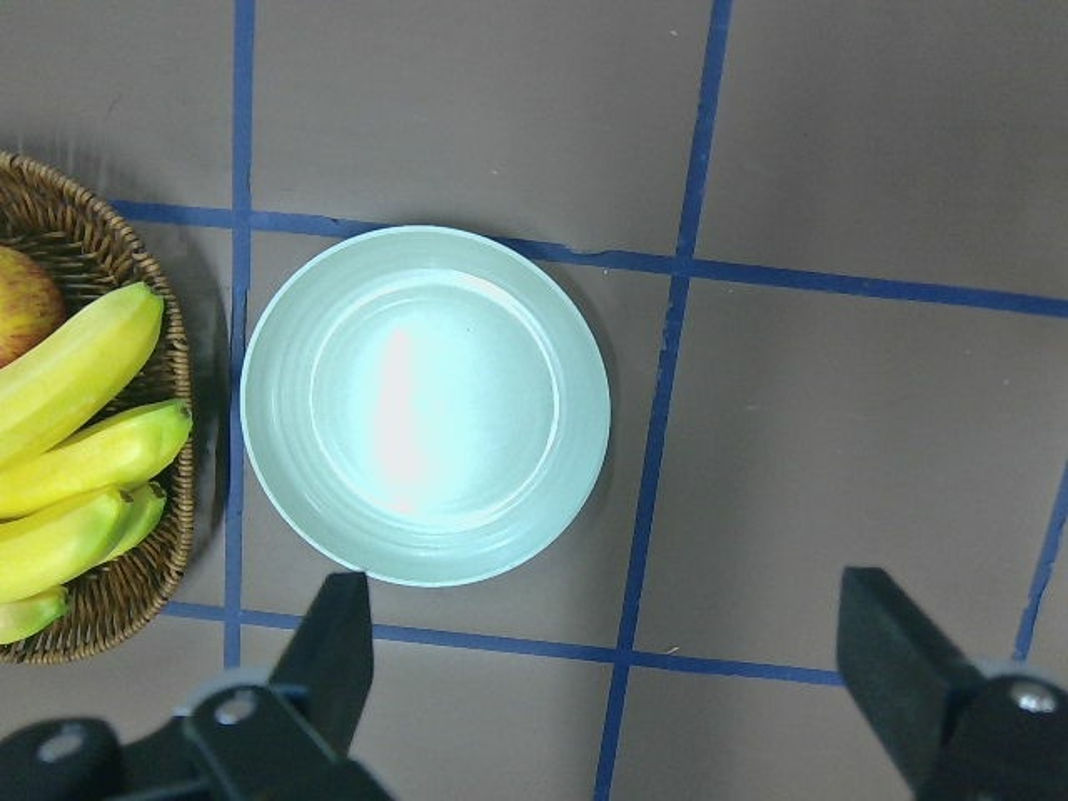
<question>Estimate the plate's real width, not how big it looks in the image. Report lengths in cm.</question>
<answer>19.6 cm</answer>
